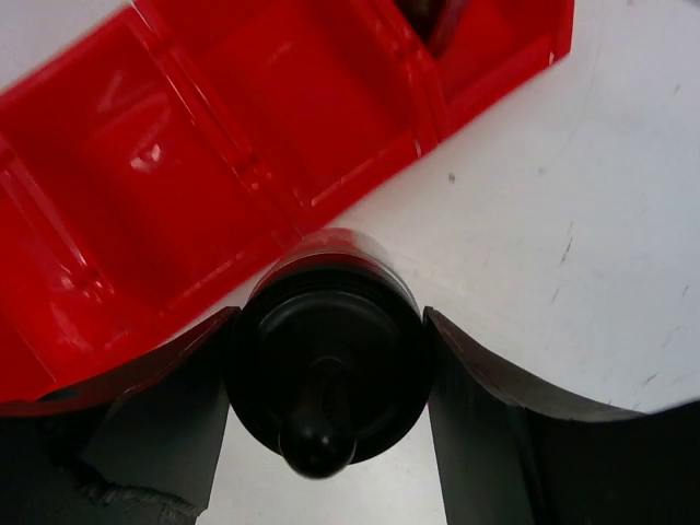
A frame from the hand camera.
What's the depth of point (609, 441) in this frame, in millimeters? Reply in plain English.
The distance between the lens and point (609, 441) is 46 millimetres.
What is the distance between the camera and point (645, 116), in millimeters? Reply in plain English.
Along the camera's viewing axis, point (645, 116) is 349 millimetres out.
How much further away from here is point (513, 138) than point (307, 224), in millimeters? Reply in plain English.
Point (513, 138) is more remote from the camera than point (307, 224) by 49 millimetres.
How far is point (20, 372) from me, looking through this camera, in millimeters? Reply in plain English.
The photo places point (20, 372) at a depth of 310 millimetres.
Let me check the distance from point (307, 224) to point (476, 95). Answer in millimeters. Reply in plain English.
In the real scene, point (307, 224) and point (476, 95) are separated by 151 millimetres, point to point.
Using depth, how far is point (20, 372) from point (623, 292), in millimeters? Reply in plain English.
In the real scene, point (20, 372) and point (623, 292) are separated by 474 millimetres, point to point.
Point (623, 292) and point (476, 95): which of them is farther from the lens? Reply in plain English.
Ranking point (623, 292) and point (476, 95) by depth, the farther comes out as point (623, 292).
